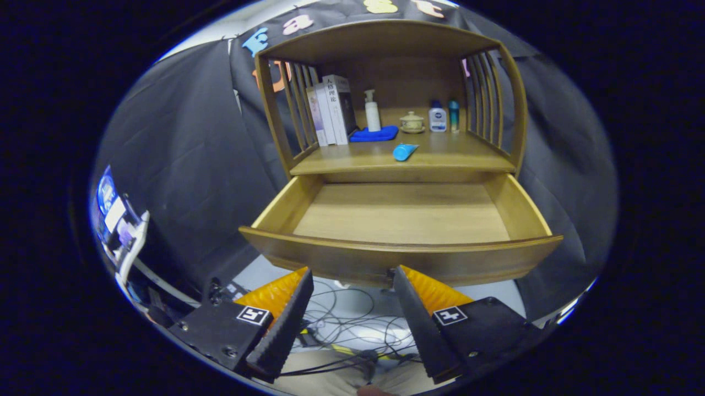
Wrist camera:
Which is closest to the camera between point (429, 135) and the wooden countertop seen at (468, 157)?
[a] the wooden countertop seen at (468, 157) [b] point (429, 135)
a
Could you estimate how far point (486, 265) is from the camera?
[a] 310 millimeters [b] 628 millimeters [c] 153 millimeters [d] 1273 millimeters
c
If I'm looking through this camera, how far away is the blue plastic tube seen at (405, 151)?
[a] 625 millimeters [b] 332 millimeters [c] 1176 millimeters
b
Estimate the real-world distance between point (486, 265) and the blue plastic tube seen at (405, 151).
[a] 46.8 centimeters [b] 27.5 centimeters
b
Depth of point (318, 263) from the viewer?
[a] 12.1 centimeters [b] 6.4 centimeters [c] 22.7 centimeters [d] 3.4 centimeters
c
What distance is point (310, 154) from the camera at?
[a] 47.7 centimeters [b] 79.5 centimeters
a
